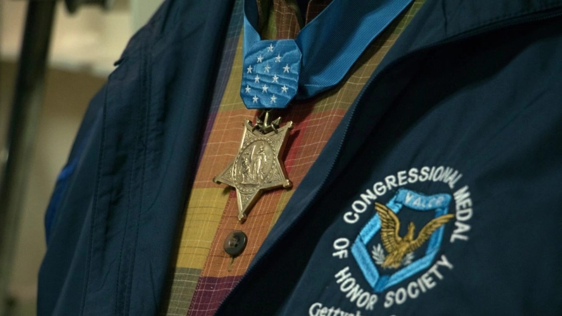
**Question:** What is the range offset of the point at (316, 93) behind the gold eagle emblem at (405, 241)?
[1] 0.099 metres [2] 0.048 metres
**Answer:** 1

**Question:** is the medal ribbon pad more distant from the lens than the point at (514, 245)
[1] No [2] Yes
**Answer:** 2

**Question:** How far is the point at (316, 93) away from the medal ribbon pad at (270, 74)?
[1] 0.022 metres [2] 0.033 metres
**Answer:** 2

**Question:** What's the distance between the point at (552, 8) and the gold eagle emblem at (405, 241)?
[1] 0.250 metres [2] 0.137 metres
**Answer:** 2

